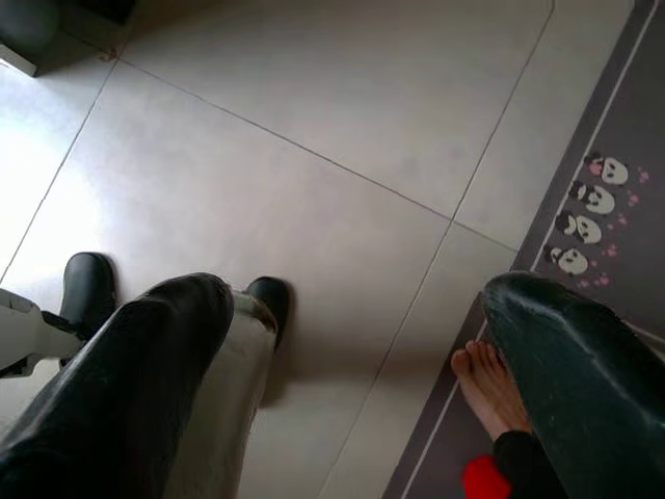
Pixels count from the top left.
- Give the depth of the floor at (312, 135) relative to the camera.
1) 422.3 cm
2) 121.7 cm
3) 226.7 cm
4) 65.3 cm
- 4)
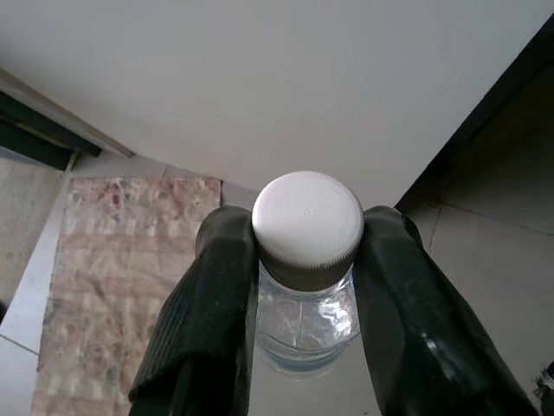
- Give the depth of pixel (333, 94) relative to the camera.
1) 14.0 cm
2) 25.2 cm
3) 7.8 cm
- 2)
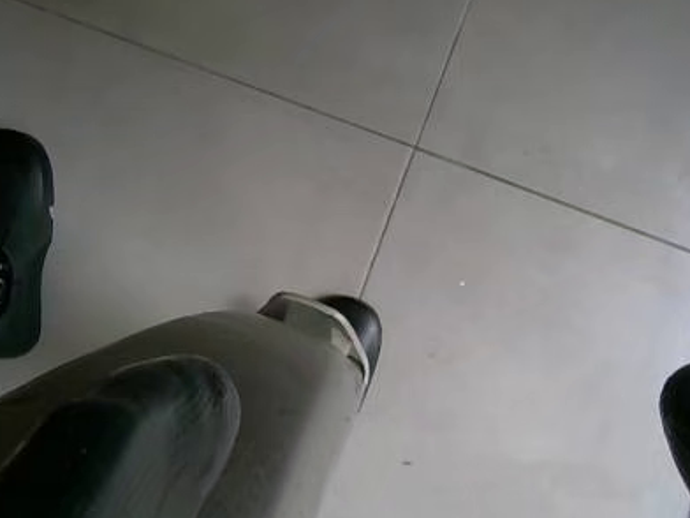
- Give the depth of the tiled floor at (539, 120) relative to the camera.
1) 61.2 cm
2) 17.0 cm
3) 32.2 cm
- 1)
